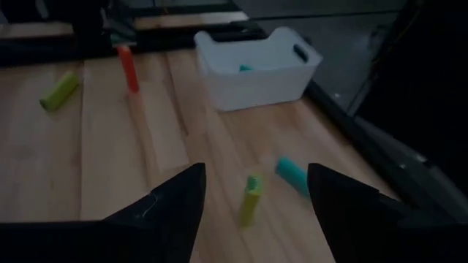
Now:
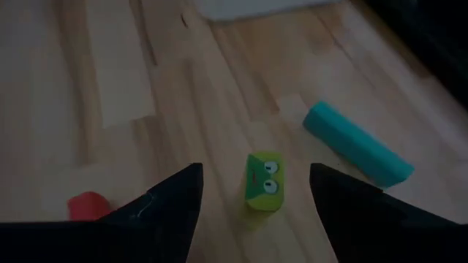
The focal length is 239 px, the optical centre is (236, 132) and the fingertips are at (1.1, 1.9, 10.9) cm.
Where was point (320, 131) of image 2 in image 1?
[285, 175]
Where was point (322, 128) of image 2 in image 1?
[286, 173]
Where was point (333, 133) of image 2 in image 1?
[292, 175]
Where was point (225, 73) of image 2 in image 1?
[229, 141]
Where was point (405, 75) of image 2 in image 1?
[334, 144]
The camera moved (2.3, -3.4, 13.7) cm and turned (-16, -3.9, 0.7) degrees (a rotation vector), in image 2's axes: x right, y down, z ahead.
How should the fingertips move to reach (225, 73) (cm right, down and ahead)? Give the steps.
In image 1: (229, 141)
Lens distortion: small
Without the rotation = (229, 141) rotated by (16, 3.9, -0.7) degrees = (245, 73)
Parallax in x = 245 - 225 = 20 px
Pixels from centre = 245 - 236 = 9 px
Depth = (focal length * move right - pixels from centre * move ahead) / parallax = (239 * 2.3 - 9 * 13.7) / 20 = (549.7 - 123.3) / 20 = 426.4 / 20 = 21.3 cm
Right of the camera = (x - centre x) * depth / focal length = (225 - 236) * 21.3 / 239 = -1.0 cm
Down from the camera = (y - centre y) * depth / focal length = (73 - 132) * 21.3 / 239 = -5.3 cm
Offset = (right, down, depth) - fingertips = (-1.0, -5.3, 21.3) - (1.1, 1.9, 10.9) = (-2.1, -7.2, 10.4) cm
Between the fingers? no
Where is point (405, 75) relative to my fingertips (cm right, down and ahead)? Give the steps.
In image 1: (334, 144)
Lens distortion: small
Without the rotation = (334, 144) rotated by (16, 3.9, -0.7) degrees = (356, 74)
Parallax in x = 356 - 405 = -49 px
Pixels from centre = 356 - 236 = 120 px
Depth = (focal length * move right - pixels from centre * move ahead) / parallax = (239 * 2.3 - 120 * 13.7) / (-49) = (549.7 - 1644) / (-49) = -1094.3 / (-49) = 22.3 cm
Right of the camera ~ 16.1 cm
Down from the camera ~ -5.4 cm
Offset = (right, down, depth) - fingertips = (16.1, -5.4, 22.3) - (1.1, 1.9, 10.9) = (15.0, -7.3, 11.4) cm
Between the fingers? no
